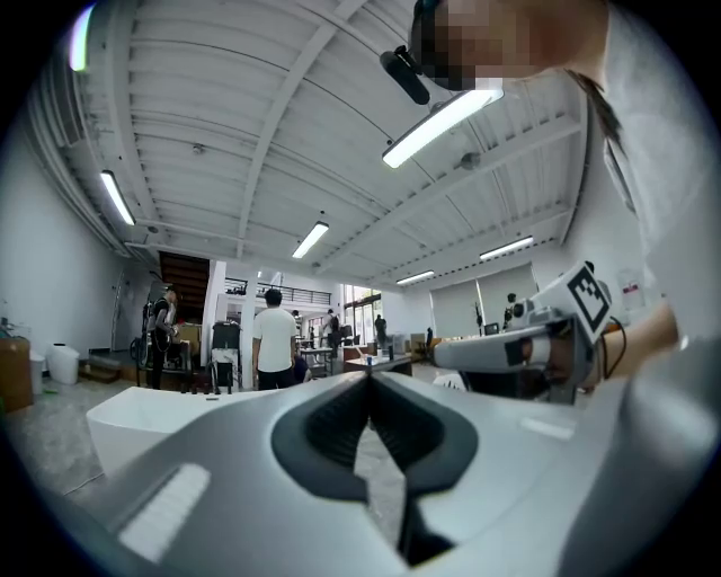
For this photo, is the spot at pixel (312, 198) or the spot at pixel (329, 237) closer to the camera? the spot at pixel (312, 198)
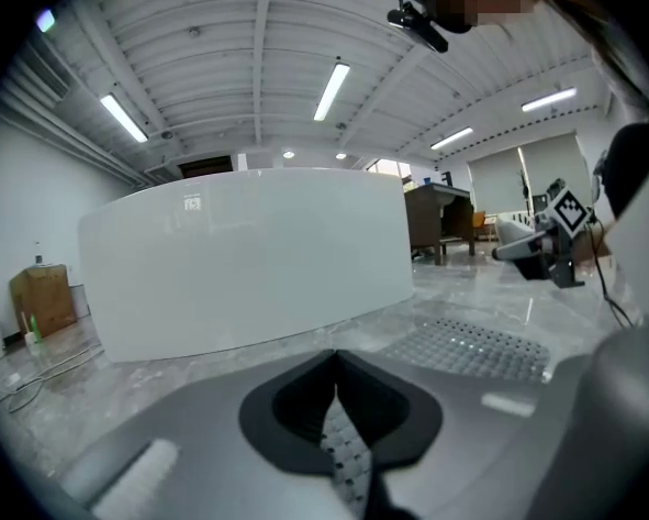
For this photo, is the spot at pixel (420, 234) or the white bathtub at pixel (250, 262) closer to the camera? the white bathtub at pixel (250, 262)
